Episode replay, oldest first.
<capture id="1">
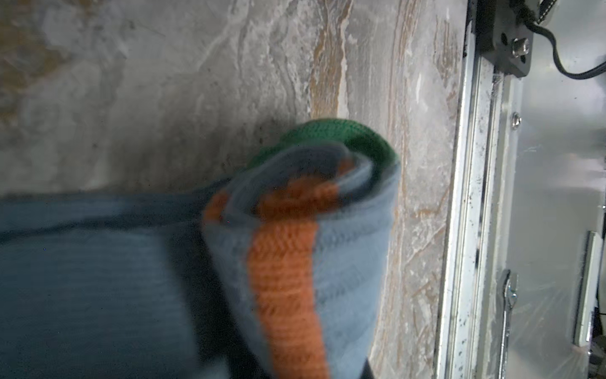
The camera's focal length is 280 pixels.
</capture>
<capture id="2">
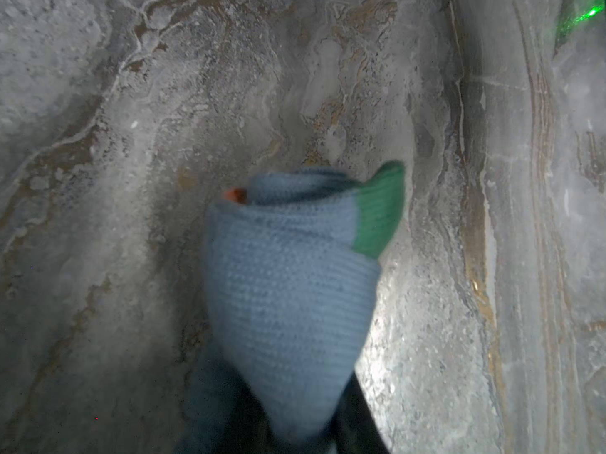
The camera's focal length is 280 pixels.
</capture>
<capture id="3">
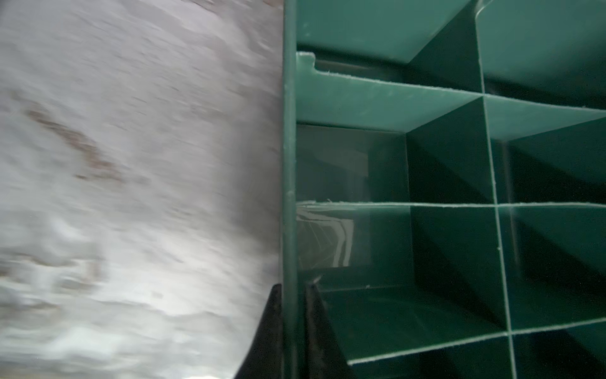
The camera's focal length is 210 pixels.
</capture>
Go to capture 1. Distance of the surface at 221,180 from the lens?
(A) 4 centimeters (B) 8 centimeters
(B)
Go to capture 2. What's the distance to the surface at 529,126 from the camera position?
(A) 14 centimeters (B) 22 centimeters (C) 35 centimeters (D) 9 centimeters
(A)
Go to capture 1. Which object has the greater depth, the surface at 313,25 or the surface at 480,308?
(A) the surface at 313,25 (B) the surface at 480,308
(B)
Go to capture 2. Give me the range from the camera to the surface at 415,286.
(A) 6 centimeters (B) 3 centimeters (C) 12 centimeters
(C)
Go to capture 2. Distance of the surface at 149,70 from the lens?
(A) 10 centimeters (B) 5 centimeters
(A)
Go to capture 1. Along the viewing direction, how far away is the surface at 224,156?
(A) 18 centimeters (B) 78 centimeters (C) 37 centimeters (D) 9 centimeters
(D)
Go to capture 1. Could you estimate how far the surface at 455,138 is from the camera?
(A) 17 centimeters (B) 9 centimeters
(A)
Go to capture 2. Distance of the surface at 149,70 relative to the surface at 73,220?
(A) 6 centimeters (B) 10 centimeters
(A)
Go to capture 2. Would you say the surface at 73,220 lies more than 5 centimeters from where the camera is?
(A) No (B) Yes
(B)
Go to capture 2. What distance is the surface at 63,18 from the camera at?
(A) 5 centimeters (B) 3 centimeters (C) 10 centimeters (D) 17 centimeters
(C)
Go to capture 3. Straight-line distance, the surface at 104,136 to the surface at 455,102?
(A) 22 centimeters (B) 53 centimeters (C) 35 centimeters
(A)
